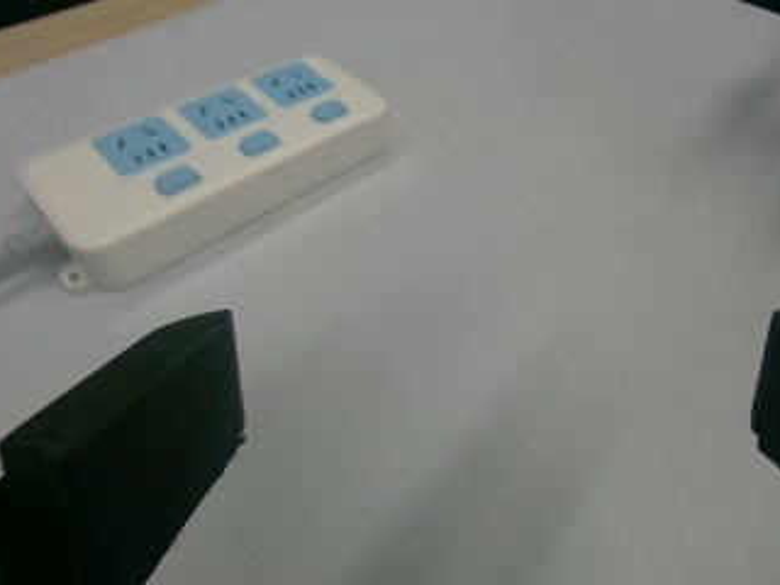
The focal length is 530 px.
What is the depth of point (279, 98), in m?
0.279
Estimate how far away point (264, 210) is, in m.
0.263
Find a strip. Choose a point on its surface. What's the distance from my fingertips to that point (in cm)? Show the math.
Where the fingertips would meet: at (493, 327), depth ≈ 11.4 cm
Strip: at (205, 166), depth ≈ 24.4 cm
Forward = object depth − fingertip depth = 24.4 − 11.4 = 13.0 cm
Right of the fingertips ≈ -12.2 cm
Down from the fingertips ≈ -6.6 cm
Total distance = √(forward² + right² + down²) = √(13.0² + (-12.2)² + (-6.6)²) = 19.0 cm
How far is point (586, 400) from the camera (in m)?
0.223
